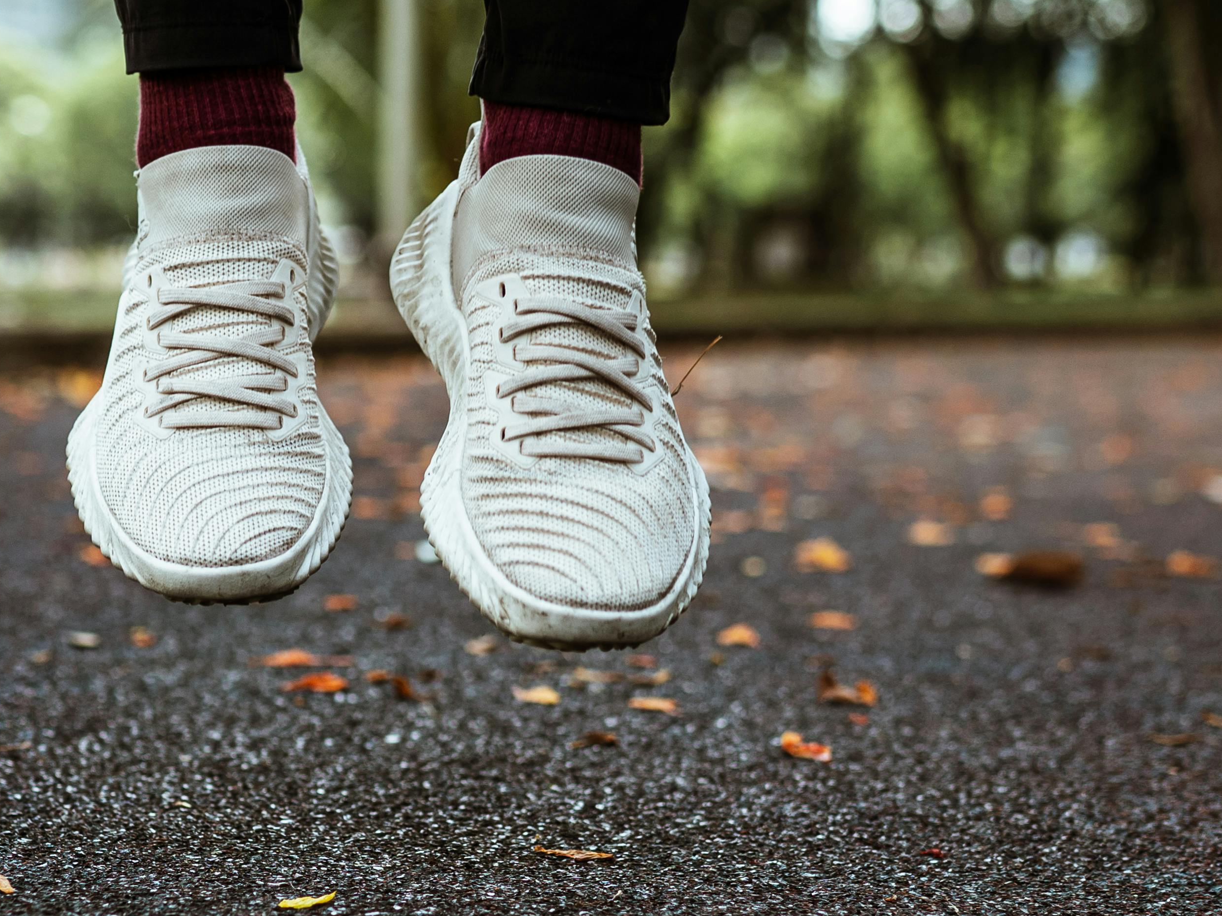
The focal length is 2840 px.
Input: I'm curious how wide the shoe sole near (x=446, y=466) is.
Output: 9.2 centimetres
